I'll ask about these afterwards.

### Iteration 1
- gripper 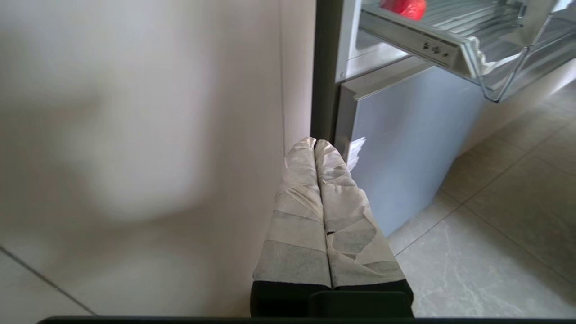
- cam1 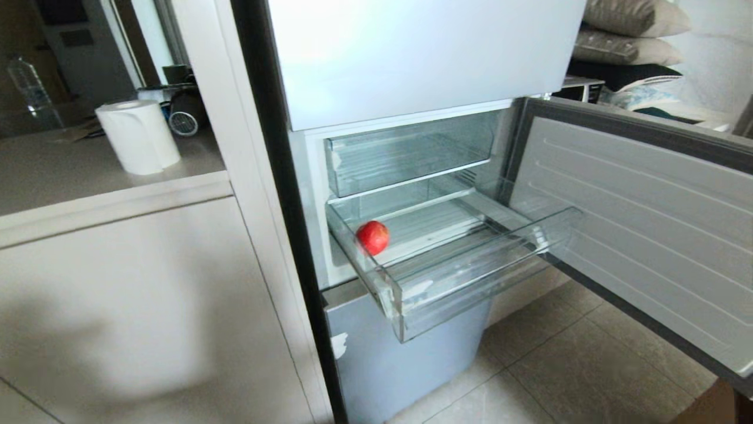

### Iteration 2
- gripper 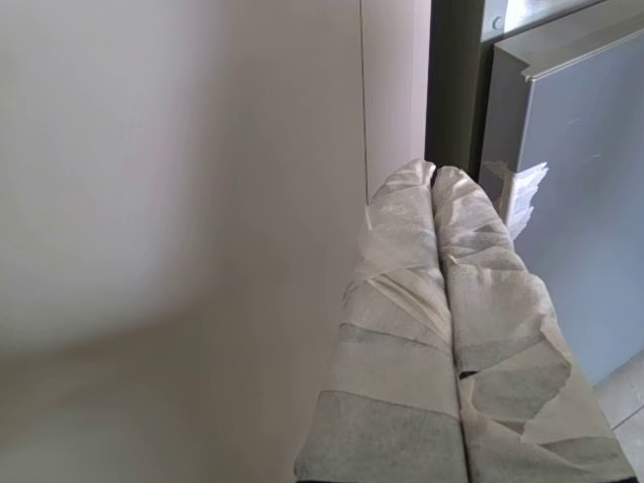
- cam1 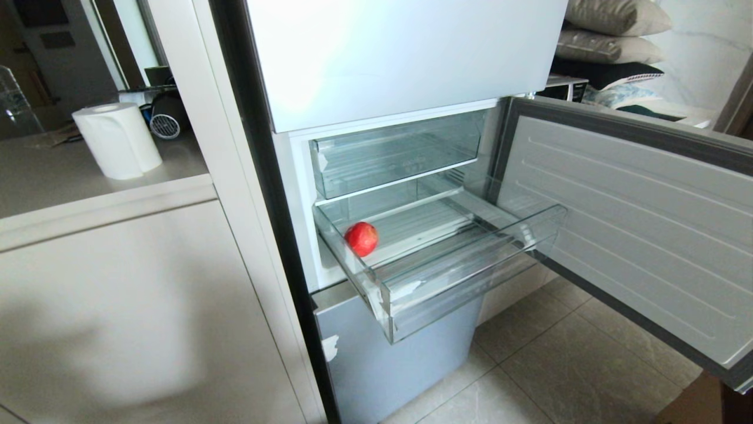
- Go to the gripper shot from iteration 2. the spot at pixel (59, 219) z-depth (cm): 46.3
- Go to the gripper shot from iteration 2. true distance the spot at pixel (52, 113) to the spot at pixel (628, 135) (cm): 52.0
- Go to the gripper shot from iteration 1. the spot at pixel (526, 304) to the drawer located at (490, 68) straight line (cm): 100.4
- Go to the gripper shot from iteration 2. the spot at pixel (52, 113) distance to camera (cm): 41.2
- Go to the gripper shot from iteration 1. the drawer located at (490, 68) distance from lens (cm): 42.2
